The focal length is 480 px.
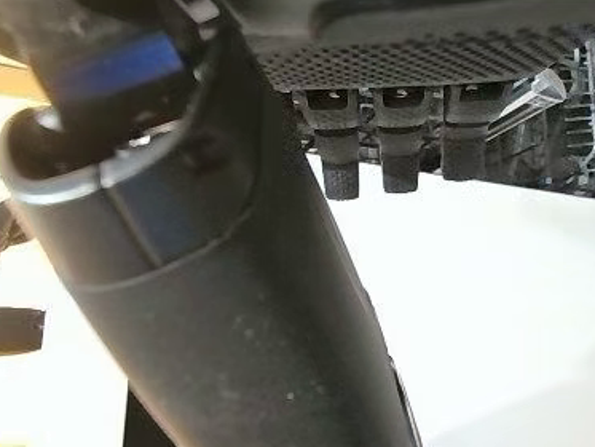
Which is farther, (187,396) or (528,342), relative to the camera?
(528,342)

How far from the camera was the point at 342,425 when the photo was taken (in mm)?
72

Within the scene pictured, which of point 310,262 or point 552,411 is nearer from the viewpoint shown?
point 310,262

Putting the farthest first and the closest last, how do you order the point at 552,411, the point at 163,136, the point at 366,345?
the point at 552,411 → the point at 366,345 → the point at 163,136

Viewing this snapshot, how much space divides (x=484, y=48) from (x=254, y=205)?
42mm

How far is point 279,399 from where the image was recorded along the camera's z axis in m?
0.07

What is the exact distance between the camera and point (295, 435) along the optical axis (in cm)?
7.0

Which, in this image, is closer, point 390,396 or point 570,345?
point 390,396

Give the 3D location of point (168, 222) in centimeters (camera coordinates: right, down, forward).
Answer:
(-1.3, 0.0, 5.4)

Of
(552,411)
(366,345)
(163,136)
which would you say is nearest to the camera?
(163,136)

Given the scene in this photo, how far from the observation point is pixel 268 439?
6.9 cm

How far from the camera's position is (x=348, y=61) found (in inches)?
3.19

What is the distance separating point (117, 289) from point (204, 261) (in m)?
0.01

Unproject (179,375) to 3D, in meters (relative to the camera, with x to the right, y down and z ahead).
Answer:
(-0.015, 0.020, 0.063)

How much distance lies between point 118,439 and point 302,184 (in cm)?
24.8

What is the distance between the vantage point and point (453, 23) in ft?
0.20

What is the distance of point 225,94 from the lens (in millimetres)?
55

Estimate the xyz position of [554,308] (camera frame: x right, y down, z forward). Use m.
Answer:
(0.237, 0.078, 0.413)

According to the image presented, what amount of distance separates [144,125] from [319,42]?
0.084 feet

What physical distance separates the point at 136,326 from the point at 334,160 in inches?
4.29

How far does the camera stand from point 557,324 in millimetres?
408

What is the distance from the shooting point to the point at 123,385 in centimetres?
26.9

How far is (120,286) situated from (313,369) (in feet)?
0.09
